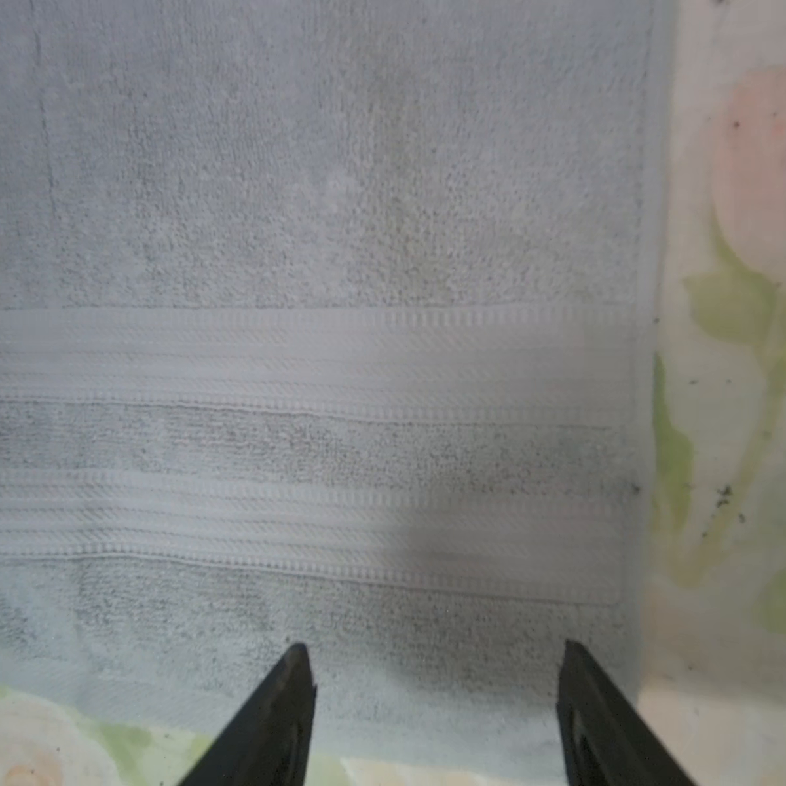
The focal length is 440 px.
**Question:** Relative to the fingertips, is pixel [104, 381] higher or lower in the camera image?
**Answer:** Higher

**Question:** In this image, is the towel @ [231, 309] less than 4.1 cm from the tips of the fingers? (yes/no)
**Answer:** No

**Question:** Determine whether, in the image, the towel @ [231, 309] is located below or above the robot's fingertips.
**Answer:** Above

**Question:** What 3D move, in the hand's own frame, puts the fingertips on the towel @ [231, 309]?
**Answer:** 5.6 cm left, 5.7 cm up and 6.3 cm forward

